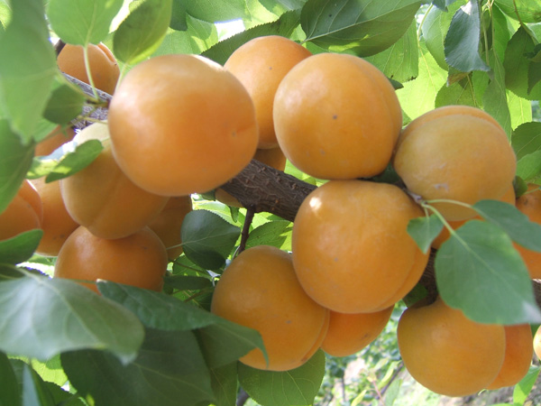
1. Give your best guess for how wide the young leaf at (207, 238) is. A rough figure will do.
~3 cm
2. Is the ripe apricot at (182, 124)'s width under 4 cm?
no
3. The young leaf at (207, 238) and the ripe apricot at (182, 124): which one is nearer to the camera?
the ripe apricot
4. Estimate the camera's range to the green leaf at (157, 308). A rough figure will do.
~29 cm
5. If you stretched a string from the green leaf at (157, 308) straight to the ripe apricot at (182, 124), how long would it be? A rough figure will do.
~7 cm
